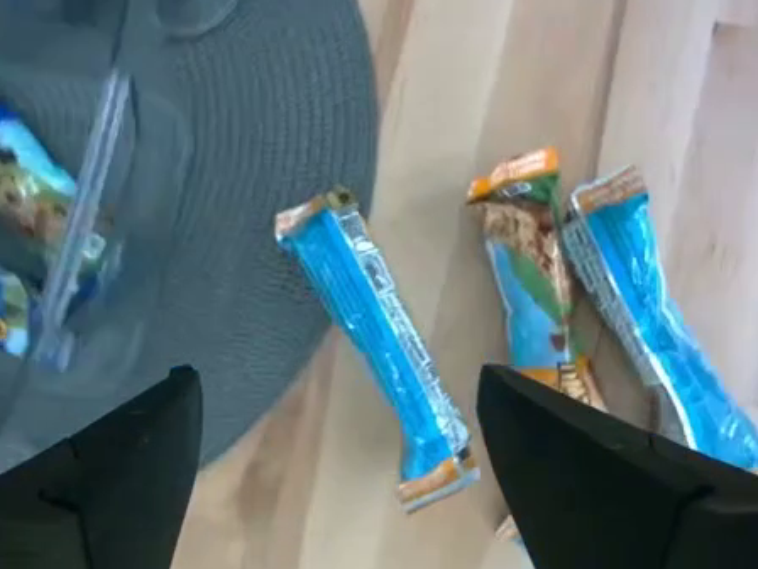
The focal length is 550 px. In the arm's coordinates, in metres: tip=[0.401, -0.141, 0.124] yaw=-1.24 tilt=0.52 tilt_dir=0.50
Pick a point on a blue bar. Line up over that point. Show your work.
Blue bar: at (376, 344)
Spot straight below the gripper: (354, 388)
Error right in the picture ≈ 0.008 m
Error up in the picture ≈ 0.018 m
Picture right, in the arm's axes = (cos(yaw), sin(yaw)) = (cos(-1.24), sin(-1.24)) = (0.325, -0.946)
Picture up, in the arm's axes = (-sin(yaw), cos(yaw)) = (0.946, 0.325)
Move = error right × picture right + error up × picture up = 0.008 × (0.325, -0.946) + 0.018 × (0.946, 0.325) = (0.020, -0.002) m
New position = tip + move = (0.401, -0.141) + (0.020, -0.002) = (0.421, -0.143) m
Distance to move = √(0.020² + (-0.002)²) = 0.02010 m
Lined up to begin with (within 0.02 m)? 0.02010 ≥ 0.02, so no
